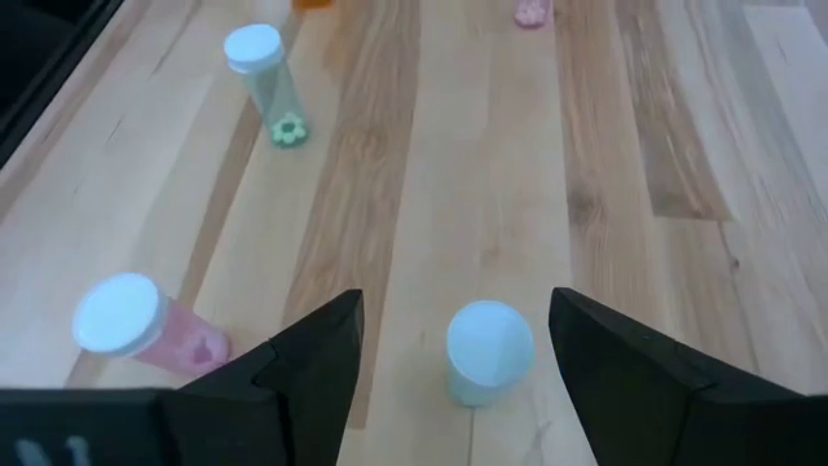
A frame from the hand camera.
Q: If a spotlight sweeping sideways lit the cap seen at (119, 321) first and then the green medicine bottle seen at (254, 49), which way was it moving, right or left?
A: Right.
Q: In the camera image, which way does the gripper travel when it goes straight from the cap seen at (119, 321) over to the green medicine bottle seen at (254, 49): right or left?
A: Right.
